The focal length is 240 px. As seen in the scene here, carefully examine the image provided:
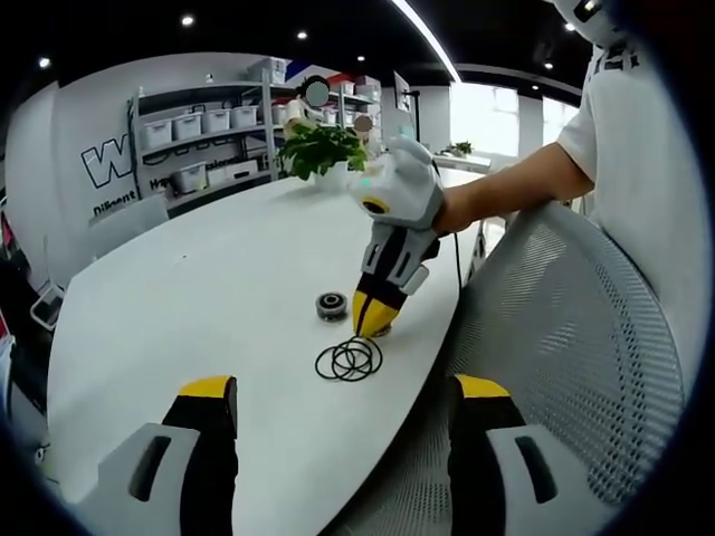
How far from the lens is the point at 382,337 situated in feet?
0.903

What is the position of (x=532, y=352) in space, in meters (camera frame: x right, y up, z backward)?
(0.144, -0.064, -0.143)

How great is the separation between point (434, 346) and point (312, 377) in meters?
0.143

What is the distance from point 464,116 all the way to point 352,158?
523.4cm

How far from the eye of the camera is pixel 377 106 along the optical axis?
404.5cm

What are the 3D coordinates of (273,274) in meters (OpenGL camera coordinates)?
(-0.145, -0.003, -0.409)

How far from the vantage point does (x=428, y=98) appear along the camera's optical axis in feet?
14.344

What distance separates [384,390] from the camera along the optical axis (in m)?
0.214

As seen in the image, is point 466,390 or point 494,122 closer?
point 466,390

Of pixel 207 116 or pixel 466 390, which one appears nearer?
pixel 466 390

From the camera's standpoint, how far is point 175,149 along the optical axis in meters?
1.662

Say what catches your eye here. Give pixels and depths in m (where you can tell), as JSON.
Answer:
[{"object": "wheel", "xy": [332, 305], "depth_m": 0.302}, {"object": "rings", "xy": [349, 360]}]

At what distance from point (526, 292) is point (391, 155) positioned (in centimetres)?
19.3

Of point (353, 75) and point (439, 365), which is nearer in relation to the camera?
point (439, 365)

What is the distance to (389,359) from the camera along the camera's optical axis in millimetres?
248

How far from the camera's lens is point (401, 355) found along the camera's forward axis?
251 millimetres

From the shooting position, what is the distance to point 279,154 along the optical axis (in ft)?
2.756

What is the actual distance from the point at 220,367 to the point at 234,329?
6.5cm
